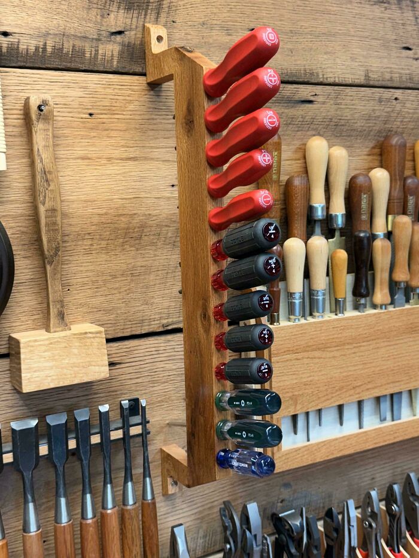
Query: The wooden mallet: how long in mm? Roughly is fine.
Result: 339 mm.
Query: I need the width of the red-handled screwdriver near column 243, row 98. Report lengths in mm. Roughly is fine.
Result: 35 mm.
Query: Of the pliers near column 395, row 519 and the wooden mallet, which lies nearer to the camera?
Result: The wooden mallet.
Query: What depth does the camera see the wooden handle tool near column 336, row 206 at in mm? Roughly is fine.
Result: 1307 mm.
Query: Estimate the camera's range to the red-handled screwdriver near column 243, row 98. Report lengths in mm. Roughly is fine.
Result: 1010 mm.
